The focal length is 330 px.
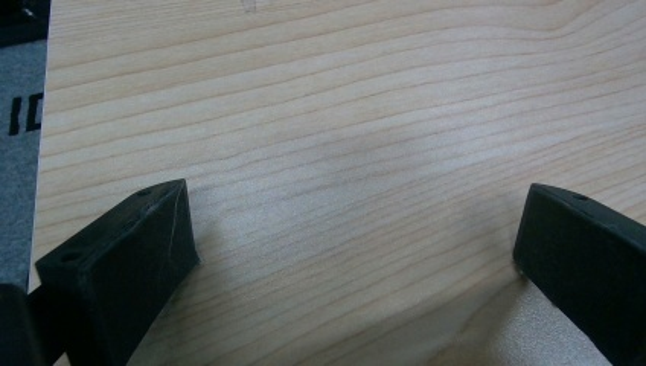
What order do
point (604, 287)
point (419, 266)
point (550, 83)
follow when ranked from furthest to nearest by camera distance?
point (550, 83) > point (419, 266) > point (604, 287)

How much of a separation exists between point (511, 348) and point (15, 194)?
2.275 ft

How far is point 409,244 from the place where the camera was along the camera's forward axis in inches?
3.95

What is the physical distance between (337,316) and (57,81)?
0.133 meters

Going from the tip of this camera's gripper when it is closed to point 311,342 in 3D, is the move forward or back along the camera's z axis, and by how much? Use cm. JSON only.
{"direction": "back", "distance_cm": 2.4}

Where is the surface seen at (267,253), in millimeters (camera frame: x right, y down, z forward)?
(-17, 21, 99)

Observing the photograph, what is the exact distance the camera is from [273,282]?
9.6cm

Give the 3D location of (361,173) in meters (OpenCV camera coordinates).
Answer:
(0.013, -0.003, 0.110)

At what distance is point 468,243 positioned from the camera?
0.101m

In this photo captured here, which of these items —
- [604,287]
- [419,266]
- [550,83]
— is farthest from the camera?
[550,83]

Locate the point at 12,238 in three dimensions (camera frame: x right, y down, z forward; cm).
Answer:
(-46.8, 8.3, 49.6)

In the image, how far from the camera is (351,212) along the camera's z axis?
10.4 cm

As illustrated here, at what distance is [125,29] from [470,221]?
0.151m

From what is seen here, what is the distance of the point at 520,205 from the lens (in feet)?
0.346

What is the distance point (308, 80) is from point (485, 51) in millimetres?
72

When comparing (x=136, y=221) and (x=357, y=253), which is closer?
(x=136, y=221)

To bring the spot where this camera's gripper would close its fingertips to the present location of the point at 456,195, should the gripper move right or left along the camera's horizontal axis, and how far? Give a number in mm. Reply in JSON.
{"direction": "right", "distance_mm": 33}

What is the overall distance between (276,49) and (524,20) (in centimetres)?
10.5

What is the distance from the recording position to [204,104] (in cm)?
12.0

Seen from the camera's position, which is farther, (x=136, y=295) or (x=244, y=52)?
(x=244, y=52)

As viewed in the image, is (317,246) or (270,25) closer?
(317,246)

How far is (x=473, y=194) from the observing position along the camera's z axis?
0.107 meters

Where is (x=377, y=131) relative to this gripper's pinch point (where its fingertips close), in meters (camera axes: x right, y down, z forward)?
(0.009, -0.025, 0.002)

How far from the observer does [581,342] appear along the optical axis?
0.087 meters

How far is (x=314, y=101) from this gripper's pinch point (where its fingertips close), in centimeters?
4.0

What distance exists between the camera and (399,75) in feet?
0.413

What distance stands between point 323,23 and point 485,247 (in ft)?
0.345
